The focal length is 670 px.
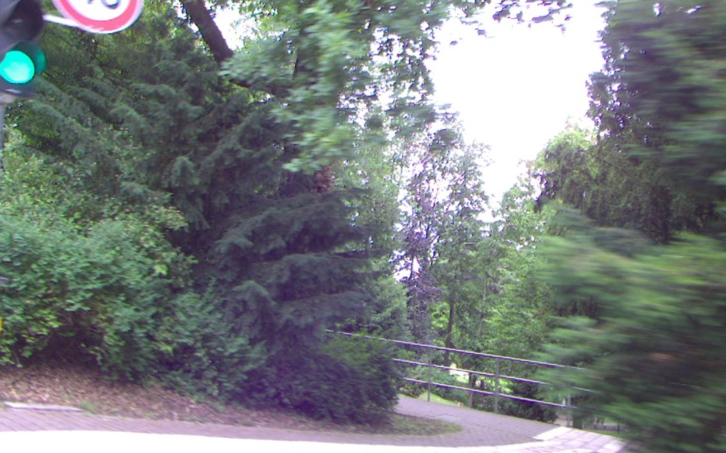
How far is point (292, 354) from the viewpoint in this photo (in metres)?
11.0

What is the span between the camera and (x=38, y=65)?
4.27 meters

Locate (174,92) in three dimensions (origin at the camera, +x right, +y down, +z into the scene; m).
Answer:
(-2.46, -1.67, 8.94)

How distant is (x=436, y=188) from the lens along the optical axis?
1888 inches

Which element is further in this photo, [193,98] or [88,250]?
[193,98]

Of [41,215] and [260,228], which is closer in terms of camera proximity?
[41,215]

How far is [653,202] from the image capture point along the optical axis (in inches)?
749

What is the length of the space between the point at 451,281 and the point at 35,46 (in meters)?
51.6

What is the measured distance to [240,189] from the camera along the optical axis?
36.6ft

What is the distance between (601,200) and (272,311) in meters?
13.3

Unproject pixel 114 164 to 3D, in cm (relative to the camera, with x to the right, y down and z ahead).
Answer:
(-353, -84, 966)

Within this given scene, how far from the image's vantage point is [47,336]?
7.49 metres

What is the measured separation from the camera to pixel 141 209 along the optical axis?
9395mm

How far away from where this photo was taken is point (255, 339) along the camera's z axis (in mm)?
9776

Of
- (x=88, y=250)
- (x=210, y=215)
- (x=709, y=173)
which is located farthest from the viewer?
(x=210, y=215)

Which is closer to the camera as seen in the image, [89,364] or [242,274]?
[89,364]

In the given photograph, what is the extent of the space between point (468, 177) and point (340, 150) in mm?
42398

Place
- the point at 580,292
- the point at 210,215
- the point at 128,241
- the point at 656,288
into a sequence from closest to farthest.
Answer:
the point at 656,288, the point at 580,292, the point at 128,241, the point at 210,215

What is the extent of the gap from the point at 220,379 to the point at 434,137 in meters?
4.71

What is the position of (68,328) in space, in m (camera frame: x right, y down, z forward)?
(-3.44, 1.16, 7.80)

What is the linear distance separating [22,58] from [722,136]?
404 centimetres

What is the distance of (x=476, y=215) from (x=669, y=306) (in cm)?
4639

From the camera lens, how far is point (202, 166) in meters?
10.4
